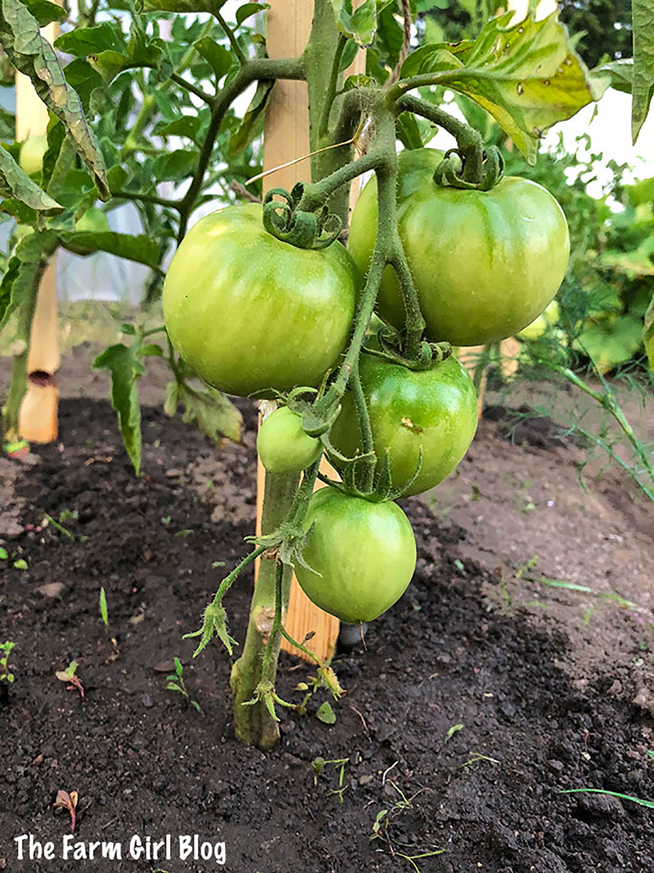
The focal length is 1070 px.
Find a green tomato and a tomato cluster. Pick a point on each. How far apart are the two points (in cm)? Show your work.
Green tomato: pixel (466, 251), depth ≈ 37.4 cm
Tomato cluster: pixel (309, 331), depth ≈ 36.6 cm
Offset in the image plane ≈ 6.1 cm
Depth offset = 37.4 − 36.6 = 0.8 cm
Straight-line distance = √(offset in the image plane² + depth offset²) = √(6.1² + 0.8²) = 6.2 cm
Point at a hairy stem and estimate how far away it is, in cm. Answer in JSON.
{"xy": [261, 625], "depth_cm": 47.7}
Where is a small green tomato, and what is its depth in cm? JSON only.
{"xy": [286, 444], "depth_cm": 33.8}
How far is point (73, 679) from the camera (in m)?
0.580
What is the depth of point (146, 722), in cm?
55.9
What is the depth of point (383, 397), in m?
0.394
